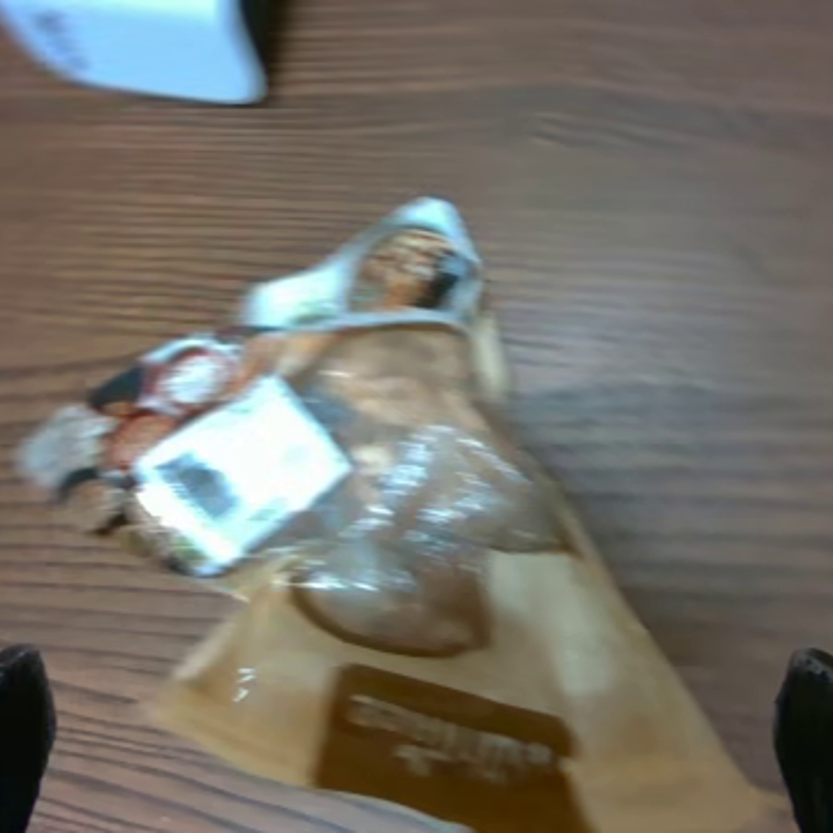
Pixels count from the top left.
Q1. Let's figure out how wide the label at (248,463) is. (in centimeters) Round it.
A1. Probably around 5 centimetres.

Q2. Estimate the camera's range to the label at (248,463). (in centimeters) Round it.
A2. It's 22 centimetres away.

